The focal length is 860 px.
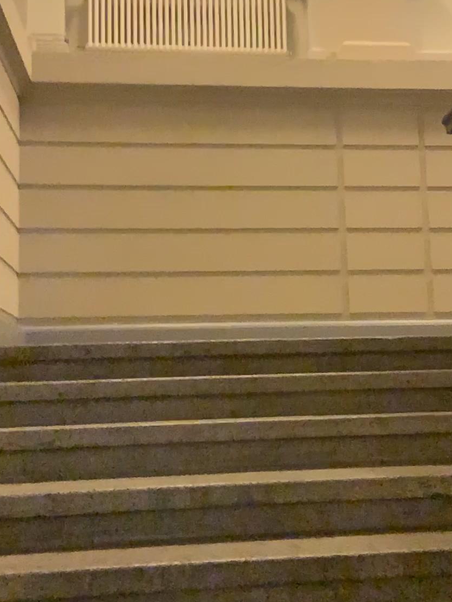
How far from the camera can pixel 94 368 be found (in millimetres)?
3322

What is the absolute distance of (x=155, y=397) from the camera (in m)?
3.11

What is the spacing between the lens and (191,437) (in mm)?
2800

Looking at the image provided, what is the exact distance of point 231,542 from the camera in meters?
2.20

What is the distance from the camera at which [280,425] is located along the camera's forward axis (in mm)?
2920

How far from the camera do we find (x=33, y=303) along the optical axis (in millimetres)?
5059

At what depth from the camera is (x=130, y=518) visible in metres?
2.35

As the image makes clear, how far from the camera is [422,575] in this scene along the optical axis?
211 cm

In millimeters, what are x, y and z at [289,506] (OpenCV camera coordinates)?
(176, 570, 2418)

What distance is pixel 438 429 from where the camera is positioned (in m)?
2.91
